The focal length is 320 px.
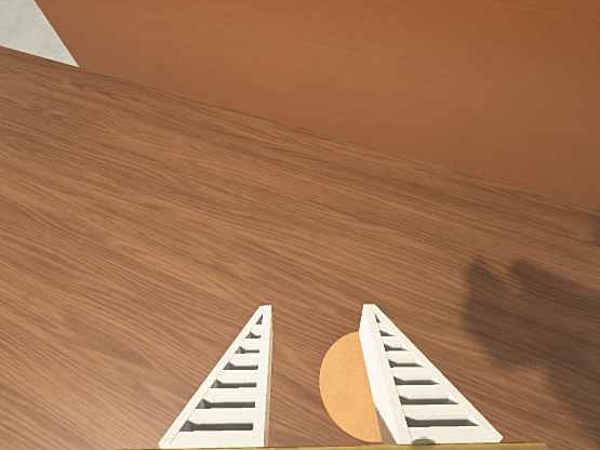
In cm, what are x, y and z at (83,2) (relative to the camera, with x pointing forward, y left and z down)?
(75.8, 50.9, -52.1)

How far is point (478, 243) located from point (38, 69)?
2.777 feet

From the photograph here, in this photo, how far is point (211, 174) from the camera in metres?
0.483

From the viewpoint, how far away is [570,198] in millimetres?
663

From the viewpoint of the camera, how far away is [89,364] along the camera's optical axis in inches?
13.86

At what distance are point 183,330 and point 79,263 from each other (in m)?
0.176

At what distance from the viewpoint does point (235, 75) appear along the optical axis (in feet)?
2.471

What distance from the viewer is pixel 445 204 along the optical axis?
1.445ft

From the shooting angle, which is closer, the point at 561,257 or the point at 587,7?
the point at 561,257

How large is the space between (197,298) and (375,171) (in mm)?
300

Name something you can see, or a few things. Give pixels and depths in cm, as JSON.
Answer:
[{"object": "coaster", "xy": [349, 389], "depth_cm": 32.7}]

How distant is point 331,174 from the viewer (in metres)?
0.475

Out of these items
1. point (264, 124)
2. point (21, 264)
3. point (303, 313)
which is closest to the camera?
point (303, 313)

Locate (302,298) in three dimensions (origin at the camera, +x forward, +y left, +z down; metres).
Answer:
(0.382, -0.002, 0.087)

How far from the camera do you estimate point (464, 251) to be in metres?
0.405

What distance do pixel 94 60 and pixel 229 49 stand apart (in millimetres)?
494

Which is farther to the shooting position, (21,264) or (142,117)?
(142,117)

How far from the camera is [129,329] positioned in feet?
1.214
